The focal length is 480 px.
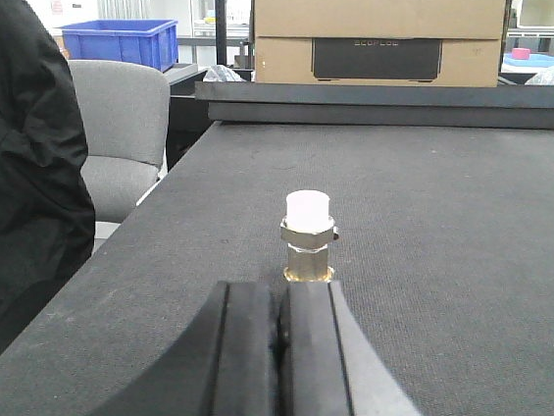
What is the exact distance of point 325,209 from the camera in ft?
1.16

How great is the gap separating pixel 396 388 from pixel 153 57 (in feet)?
4.95

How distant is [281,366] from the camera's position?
83mm

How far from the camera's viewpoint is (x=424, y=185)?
0.63 metres

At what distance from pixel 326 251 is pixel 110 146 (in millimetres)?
918

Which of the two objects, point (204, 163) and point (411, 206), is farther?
point (204, 163)

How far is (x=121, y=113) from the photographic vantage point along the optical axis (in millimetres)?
1123

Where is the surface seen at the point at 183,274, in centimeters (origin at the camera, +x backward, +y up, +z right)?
(-43.1, -5.8, -8.2)

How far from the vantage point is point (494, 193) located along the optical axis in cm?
60.3

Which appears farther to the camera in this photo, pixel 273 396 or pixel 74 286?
pixel 74 286

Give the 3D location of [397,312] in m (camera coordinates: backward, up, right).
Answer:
(-0.377, -0.079, 0.091)

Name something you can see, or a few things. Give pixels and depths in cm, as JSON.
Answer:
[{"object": "cardboard box", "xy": [378, 21], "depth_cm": 86.3}]

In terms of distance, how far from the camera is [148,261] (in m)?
0.45

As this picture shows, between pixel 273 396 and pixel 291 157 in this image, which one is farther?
pixel 291 157

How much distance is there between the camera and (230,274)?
0.43 m

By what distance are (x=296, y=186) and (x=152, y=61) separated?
3.298 ft

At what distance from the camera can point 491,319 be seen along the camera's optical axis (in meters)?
0.37

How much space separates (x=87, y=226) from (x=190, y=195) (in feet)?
0.74
